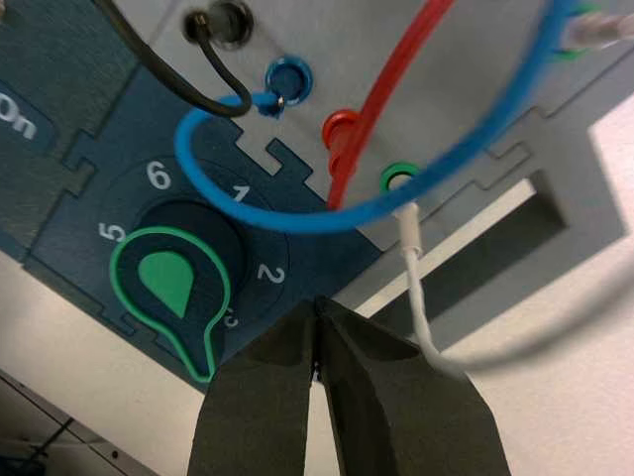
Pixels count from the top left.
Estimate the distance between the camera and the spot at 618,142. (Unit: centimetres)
21.1 cm
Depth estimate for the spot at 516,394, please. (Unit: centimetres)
29.7 cm
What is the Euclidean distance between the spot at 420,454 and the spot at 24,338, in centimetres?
34.3 cm
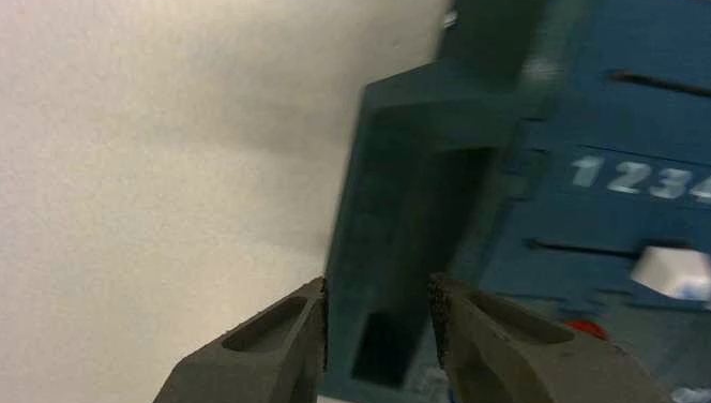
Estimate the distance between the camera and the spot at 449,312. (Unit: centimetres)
12.1 cm
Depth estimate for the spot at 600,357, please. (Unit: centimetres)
8.1 cm
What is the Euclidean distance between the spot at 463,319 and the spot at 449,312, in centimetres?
1.0 cm
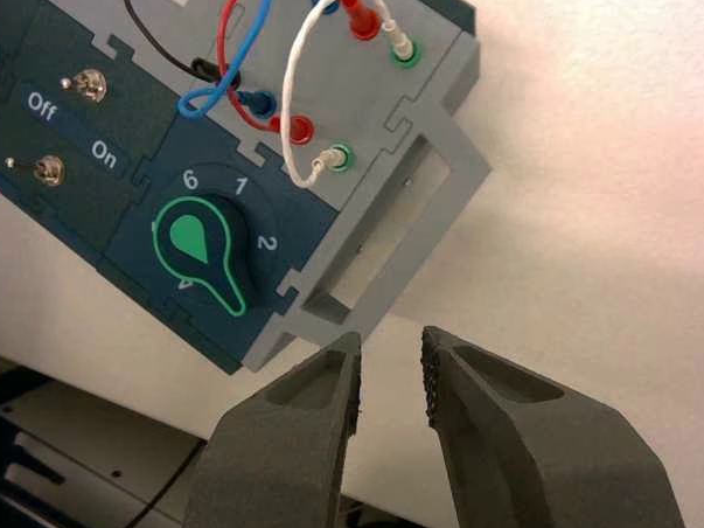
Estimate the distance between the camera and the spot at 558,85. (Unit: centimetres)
29.2 cm
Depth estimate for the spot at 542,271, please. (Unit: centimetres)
31.1 cm
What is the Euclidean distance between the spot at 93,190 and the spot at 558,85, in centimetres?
27.5 cm
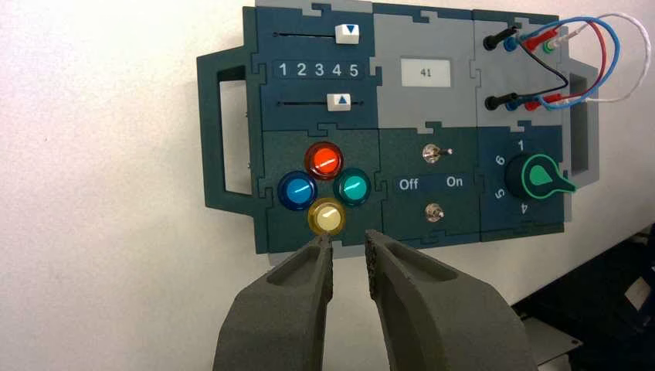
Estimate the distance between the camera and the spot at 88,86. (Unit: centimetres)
32.0 cm
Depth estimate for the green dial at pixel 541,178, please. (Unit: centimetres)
31.3 cm
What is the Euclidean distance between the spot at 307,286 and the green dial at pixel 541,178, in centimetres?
30.7 cm
